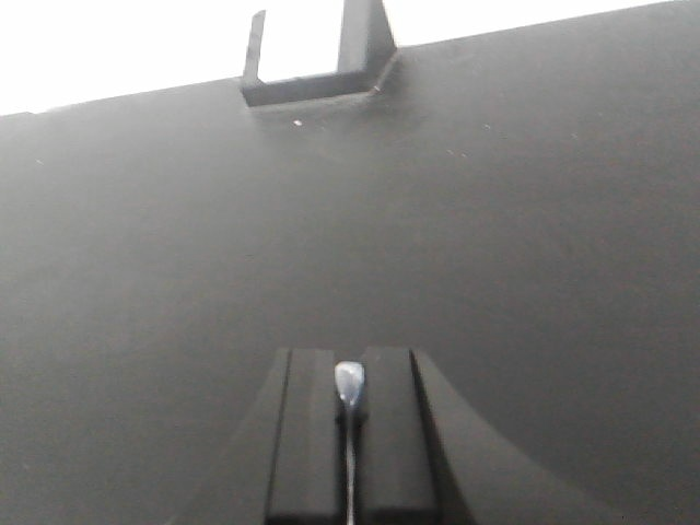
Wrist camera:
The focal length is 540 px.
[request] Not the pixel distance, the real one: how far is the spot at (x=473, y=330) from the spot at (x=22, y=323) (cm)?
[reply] 34.2 centimetres
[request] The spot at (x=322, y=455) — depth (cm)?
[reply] 8.2 centimetres
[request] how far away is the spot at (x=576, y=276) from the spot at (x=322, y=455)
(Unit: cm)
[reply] 23.5 centimetres
